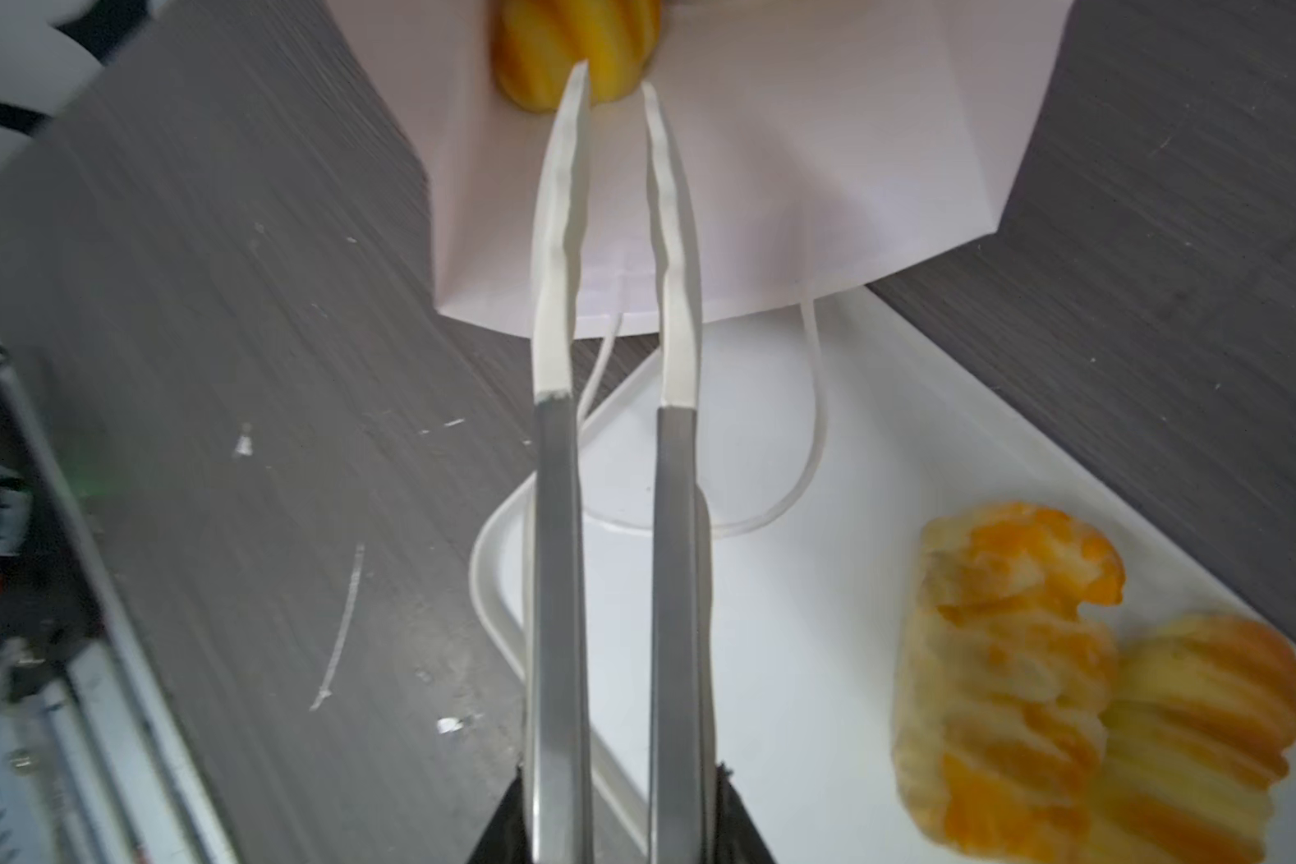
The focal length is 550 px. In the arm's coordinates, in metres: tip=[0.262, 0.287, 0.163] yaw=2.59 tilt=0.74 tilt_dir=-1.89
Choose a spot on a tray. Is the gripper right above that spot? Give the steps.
Tray: at (807, 628)
Going straight down, the gripper lands at: (691, 703)
Offset right in the image ≈ 0.050 m
Offset up in the image ≈ 0.029 m
Image right, in the arm's axes = (cos(yaw), sin(yaw)) = (cos(2.59), sin(2.59)) = (-0.852, 0.524)
Image up, in the arm's axes = (-sin(yaw), cos(yaw)) = (-0.524, -0.852)
Move = offset right × image right + offset up × image up = 0.050 × (-0.852, 0.524) + 0.029 × (-0.524, -0.852) = (-0.058, 0.001) m
Goal = tip + move = (0.262, 0.287) + (-0.058, 0.001) = (0.204, 0.288) m
Distance to move = √((-0.058)² + 0.001²) = 0.058 m
Lined up (within 0.02 m)? 0.058 ≥ 0.02, so no
